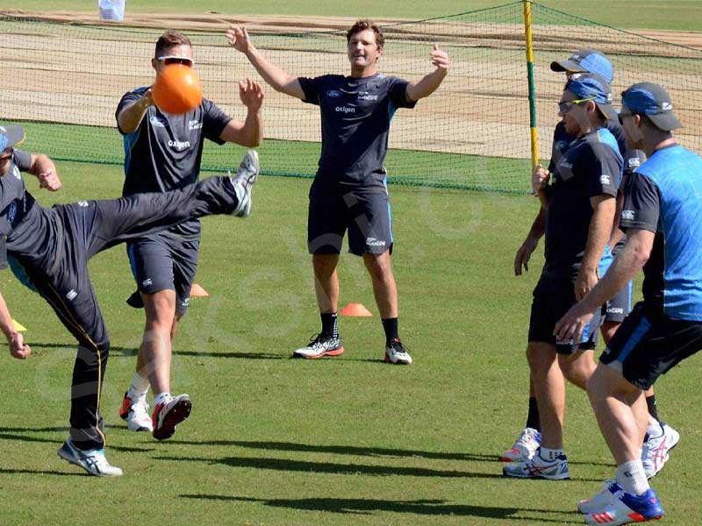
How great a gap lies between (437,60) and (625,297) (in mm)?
4209

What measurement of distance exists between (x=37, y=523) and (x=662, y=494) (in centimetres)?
355

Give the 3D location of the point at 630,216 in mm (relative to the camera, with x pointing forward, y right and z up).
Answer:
(12248, 1351, 223)

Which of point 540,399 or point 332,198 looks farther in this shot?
point 332,198

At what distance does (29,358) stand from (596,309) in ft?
23.7

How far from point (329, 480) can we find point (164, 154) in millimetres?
3308

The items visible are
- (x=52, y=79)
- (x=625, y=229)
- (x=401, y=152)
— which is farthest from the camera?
(x=52, y=79)

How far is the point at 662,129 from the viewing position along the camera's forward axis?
1262 centimetres

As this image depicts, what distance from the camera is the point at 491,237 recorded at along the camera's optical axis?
29.5m

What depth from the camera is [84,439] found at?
14228 mm

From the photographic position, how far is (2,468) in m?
14.4

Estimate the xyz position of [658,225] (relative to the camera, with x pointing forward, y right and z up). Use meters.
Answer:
(12.50, 1.52, 0.18)

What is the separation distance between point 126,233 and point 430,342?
5.73 meters

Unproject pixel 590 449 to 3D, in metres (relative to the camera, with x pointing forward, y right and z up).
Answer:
(15.69, 1.49, -1.15)

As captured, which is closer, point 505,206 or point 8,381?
point 8,381

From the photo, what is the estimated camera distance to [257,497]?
13.6 m

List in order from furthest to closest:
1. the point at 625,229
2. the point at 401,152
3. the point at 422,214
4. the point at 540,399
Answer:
the point at 401,152 → the point at 422,214 → the point at 540,399 → the point at 625,229

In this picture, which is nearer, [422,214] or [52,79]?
[422,214]

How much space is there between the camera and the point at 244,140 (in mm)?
16794

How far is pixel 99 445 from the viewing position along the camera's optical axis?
1431cm

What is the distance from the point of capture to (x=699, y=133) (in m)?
48.4

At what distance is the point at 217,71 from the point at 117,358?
4180cm

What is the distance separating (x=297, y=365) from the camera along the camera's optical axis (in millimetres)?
19545
